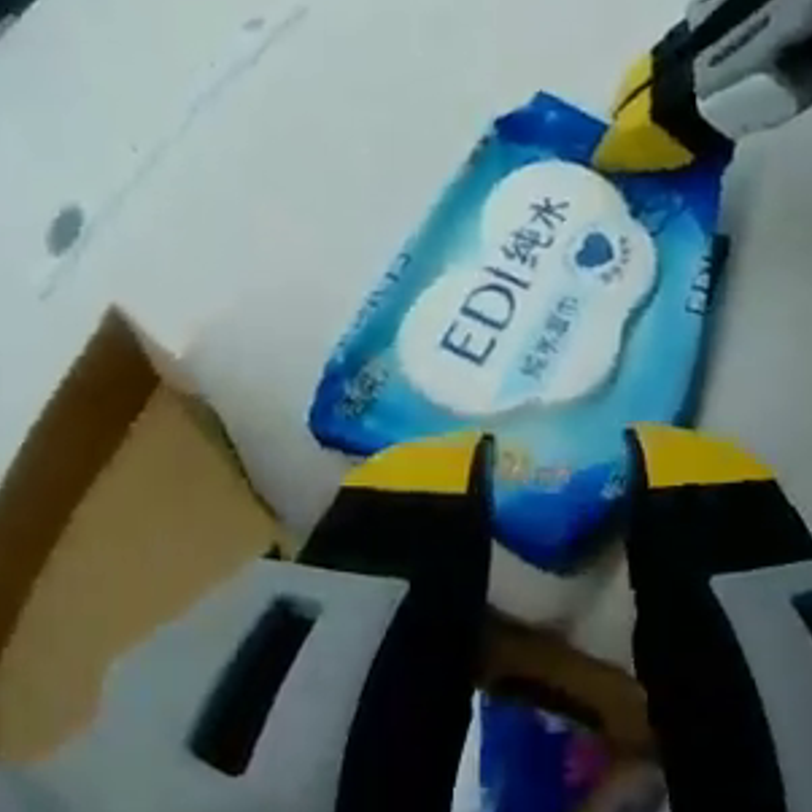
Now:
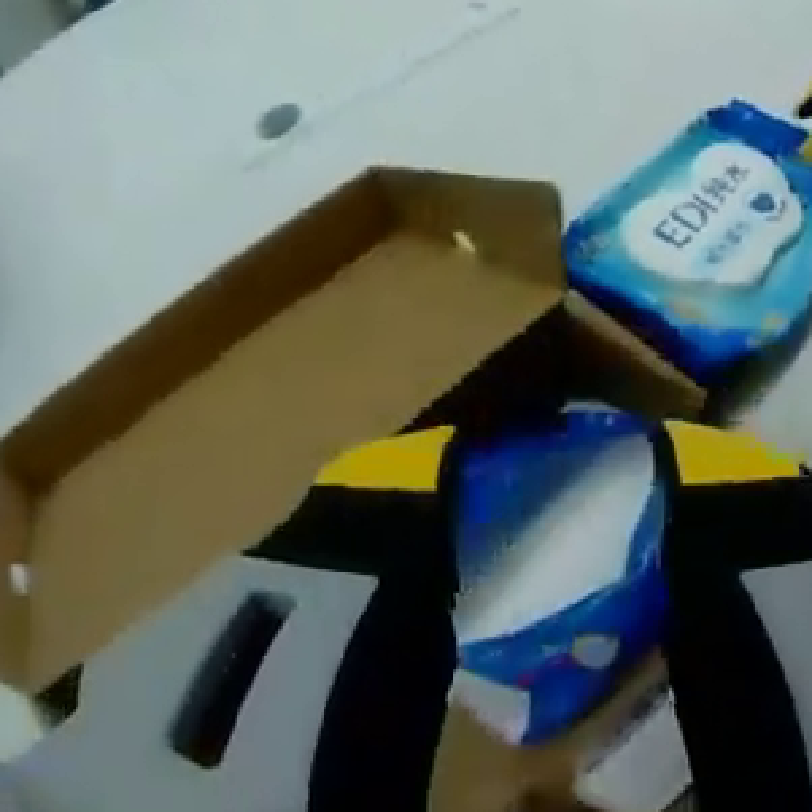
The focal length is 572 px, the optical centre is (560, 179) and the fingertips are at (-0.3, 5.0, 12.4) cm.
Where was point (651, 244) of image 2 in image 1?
[440, 364]
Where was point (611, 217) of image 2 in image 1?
[382, 331]
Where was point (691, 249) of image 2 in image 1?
[499, 361]
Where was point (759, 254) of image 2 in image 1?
[601, 341]
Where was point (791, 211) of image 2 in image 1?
[639, 252]
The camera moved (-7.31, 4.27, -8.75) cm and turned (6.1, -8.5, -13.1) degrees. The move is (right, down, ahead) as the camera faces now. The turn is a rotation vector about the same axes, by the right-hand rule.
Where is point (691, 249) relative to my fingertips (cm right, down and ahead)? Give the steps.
In image 1: (499, 361)
Lens distortion: small
Without the rotation = (499, 361) rotated by (-6.1, 8.5, 13.1) degrees = (535, 418)
Disparity in y = 418 - 249 = 169 px
Pixels from centre = 418 - 179 = 239 px
Depth = (focal length × move down - pixels from centre × move ahead) / disparity = (572 × 4.27 - 239 × (-8.75)) / 169 = (2442.44 - (-2091.25)) / 169 = 4533.69 / 169 = 26.8 cm
Right of the camera ≈ 6.3 cm
Down from the camera ≈ 3.3 cm
Offset = (right, down, depth) - fingertips = (6.3, 3.3, 26.8) - (-0.3, 5.0, 12.4) = (6.6, -1.7, 14.4) cm
If I closed now, would that point be between the fingertips? no
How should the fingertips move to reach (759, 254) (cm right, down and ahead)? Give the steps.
In image 1: (601, 341)
Lens distortion: small
Without the rotation = (601, 341) rotated by (-6.1, 8.5, 13.1) degrees = (643, 428)
Disparity in y = 428 - 254 = 174 px
Pixels from centre = 428 - 179 = 249 px
Depth = (focal length × move down - pixels from centre × move ahead) / disparity = (572 × 4.27 - 249 × (-8.75)) / 174 = (2442.44 - (-2178.75)) / 174 = 4621.19 / 174 = 26.6 cm
Right of the camera ≈ 9.7 cm
Down from the camera ≈ 3.7 cm
Offset = (right, down, depth) - fingertips = (9.7, 3.7, 26.6) - (-0.3, 5.0, 12.4) = (10.0, -1.3, 14.2) cm
If I closed now, would that point be between the fingertips? no
